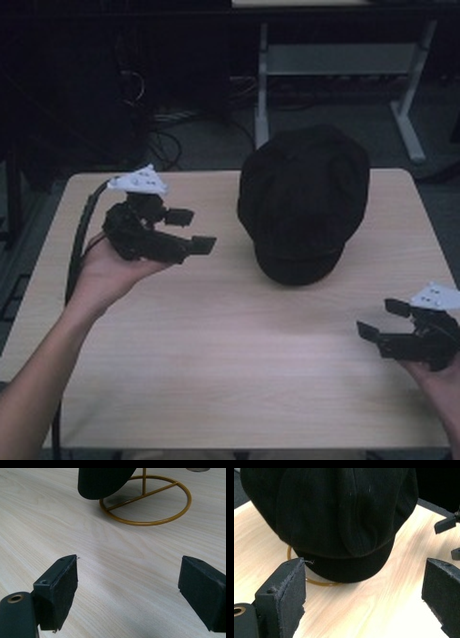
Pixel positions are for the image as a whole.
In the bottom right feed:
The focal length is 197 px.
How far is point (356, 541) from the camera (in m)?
0.220
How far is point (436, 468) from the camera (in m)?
1.297
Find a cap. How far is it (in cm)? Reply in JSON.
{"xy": [332, 508], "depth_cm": 19.8}
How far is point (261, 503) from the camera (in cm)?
21.4
